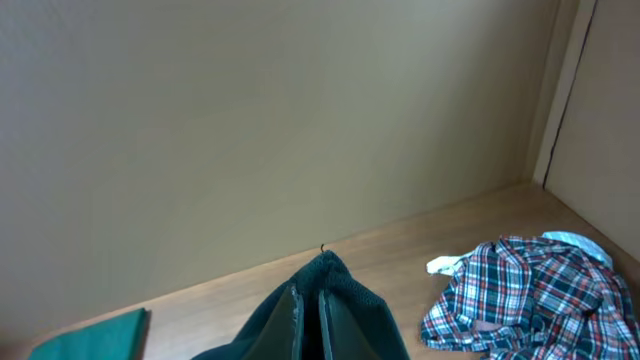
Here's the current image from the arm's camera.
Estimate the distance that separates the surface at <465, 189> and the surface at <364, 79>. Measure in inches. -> About 17 inches.
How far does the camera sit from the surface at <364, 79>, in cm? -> 62 centimeters from the camera.
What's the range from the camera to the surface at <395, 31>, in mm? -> Somewhere near 574 millimeters.
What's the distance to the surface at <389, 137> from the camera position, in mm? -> Close to 709 millimeters.
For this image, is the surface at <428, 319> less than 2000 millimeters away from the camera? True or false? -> True
